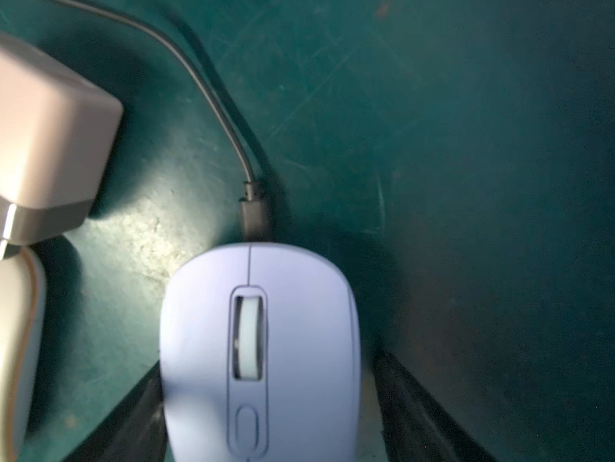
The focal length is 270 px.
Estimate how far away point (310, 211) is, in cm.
9.0
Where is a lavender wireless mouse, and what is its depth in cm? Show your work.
Location: (260, 348)
Endpoints: (160, 358), (359, 358)
Span in pixels = 359 - 160 = 199 px
Real span ≈ 5.5 cm
Depth = focal length * real span / span in pixels = 270 * 5.5 / 199 = 7.5 cm
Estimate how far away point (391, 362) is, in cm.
9.2
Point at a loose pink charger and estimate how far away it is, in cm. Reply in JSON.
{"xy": [7, 123], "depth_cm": 6.9}
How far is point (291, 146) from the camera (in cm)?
8.6
